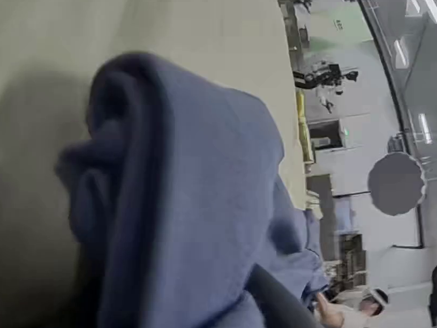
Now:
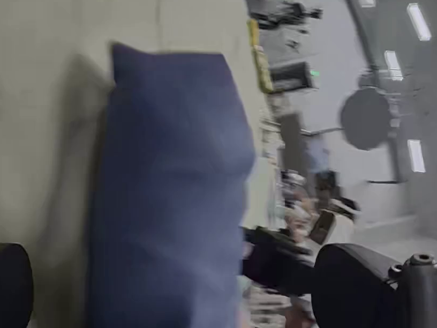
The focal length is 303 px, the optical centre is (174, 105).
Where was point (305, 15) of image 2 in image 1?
[341, 76]
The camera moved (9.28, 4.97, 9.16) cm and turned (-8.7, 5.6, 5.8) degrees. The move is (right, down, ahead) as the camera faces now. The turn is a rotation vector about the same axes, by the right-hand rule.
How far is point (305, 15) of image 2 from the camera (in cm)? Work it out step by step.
In image 1: (341, 76)
Lens distortion: too large to triangulate
Estimated depth ≈ 439.0 cm
